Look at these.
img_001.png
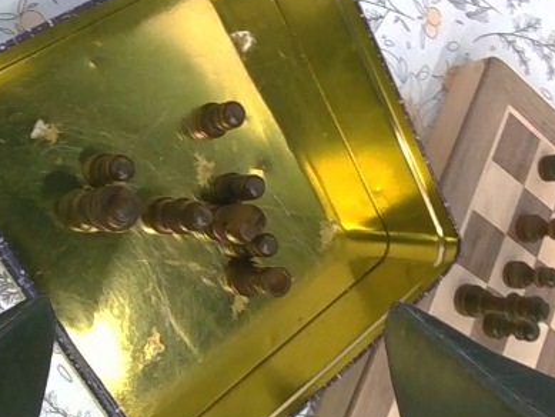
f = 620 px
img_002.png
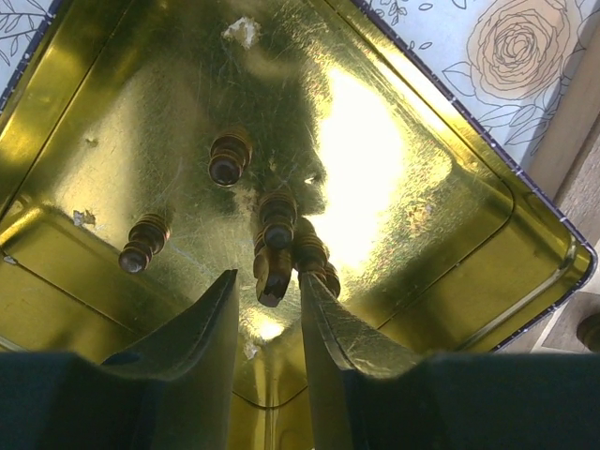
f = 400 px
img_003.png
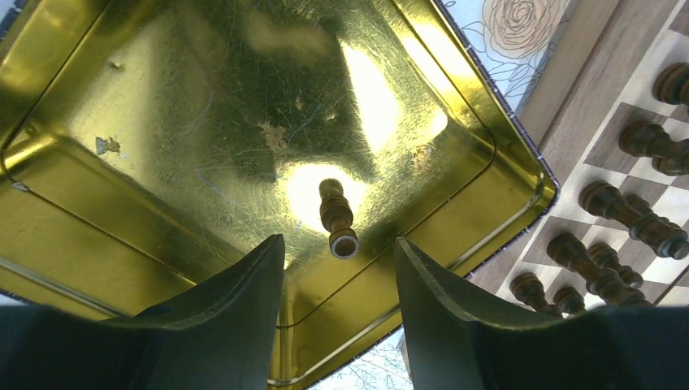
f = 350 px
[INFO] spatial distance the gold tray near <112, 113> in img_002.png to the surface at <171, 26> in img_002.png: 4.0 cm
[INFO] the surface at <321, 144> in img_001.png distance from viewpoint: 30.4 cm
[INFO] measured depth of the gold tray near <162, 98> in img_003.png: 14.2 cm
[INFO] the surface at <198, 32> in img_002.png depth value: 14.0 cm
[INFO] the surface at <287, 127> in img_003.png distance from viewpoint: 15.6 cm
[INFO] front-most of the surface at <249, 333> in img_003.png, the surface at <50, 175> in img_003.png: the surface at <249, 333> in img_003.png
